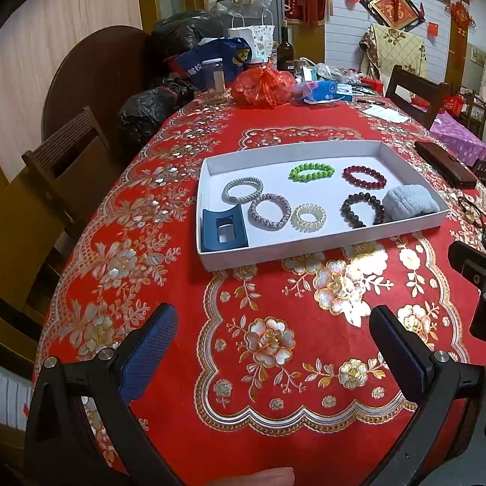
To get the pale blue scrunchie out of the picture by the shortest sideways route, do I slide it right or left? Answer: Right
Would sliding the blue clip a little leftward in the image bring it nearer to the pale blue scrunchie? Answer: No
